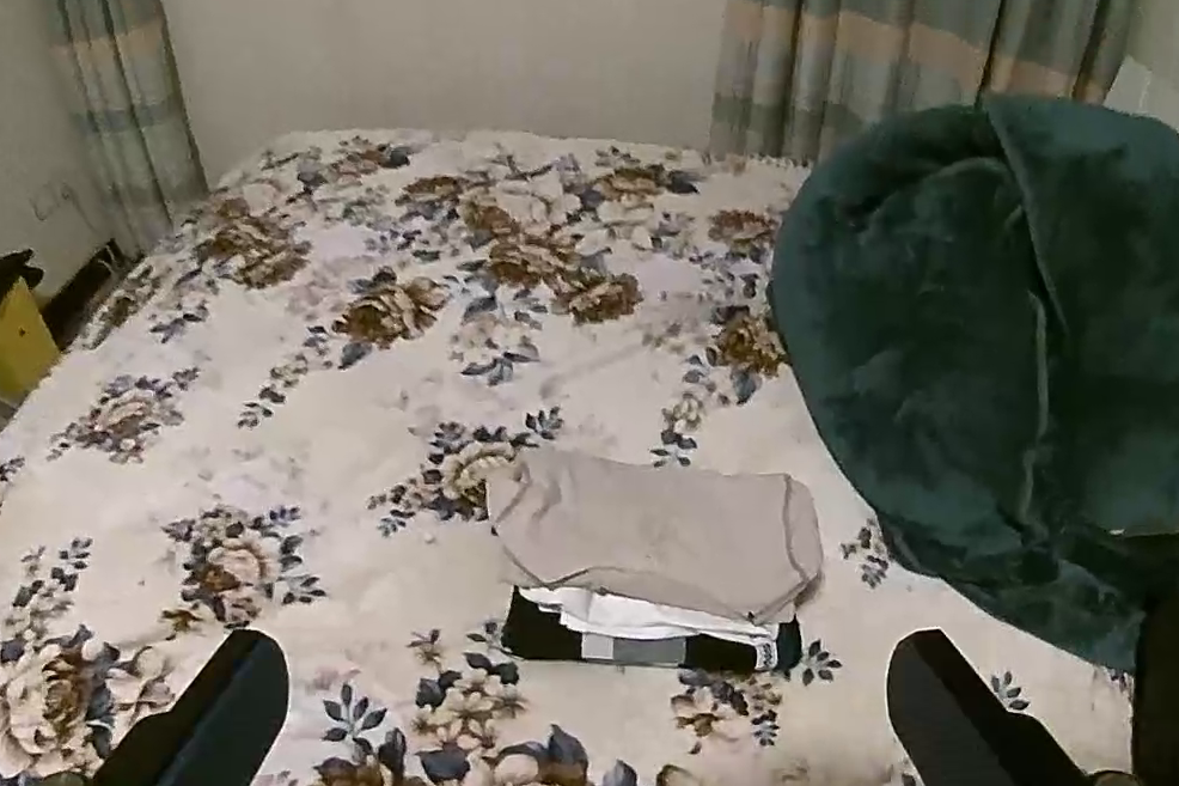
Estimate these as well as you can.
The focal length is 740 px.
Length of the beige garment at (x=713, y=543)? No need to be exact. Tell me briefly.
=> 347 millimeters, roughly.
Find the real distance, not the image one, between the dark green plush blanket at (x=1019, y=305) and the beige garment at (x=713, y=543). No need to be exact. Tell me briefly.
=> Approximately 542 millimeters.
